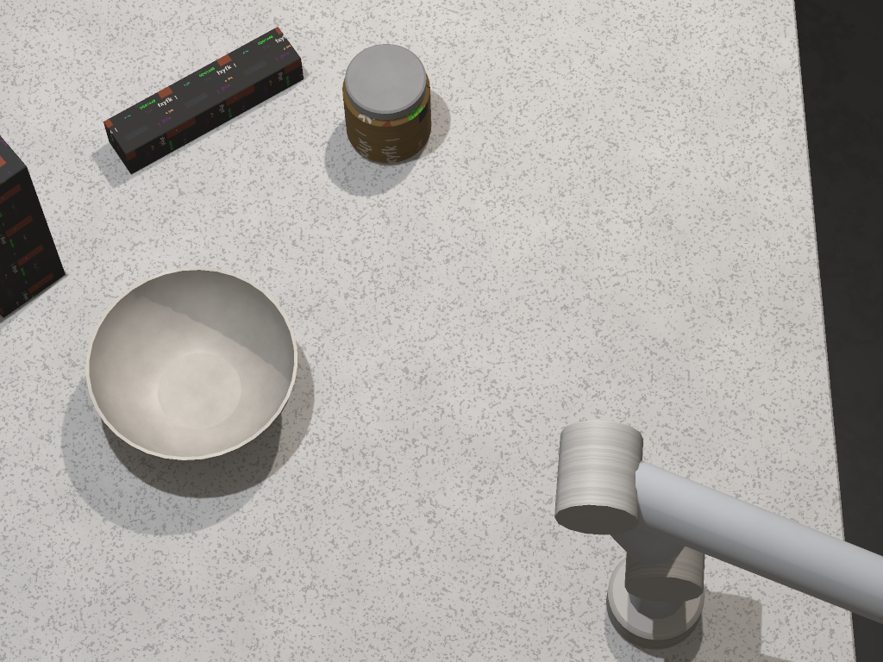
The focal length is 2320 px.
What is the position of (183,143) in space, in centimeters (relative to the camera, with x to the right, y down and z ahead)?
(-24.7, -17.9, 221.9)

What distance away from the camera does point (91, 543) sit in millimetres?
2053

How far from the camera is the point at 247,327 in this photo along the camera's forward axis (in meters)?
2.12

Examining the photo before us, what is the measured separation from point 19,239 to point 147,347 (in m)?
0.15

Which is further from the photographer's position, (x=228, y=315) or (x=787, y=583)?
(x=228, y=315)

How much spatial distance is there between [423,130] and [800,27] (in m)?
1.05

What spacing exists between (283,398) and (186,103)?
32.4 centimetres

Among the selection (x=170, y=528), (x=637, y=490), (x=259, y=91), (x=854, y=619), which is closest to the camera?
(x=637, y=490)

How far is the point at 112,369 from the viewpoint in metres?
2.09

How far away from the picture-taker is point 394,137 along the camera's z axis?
2163 millimetres

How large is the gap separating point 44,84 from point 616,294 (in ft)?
1.95

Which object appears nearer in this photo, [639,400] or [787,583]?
[787,583]

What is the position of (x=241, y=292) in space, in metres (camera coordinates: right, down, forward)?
(-0.181, -0.035, 2.101)

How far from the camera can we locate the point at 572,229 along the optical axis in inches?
85.82

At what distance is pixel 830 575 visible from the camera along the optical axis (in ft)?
5.81

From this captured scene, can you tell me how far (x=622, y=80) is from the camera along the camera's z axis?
224.8 centimetres

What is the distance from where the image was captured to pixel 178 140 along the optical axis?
2.21 meters

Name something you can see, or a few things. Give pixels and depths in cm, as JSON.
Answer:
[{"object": "bowl", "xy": [191, 365], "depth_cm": 212.1}]
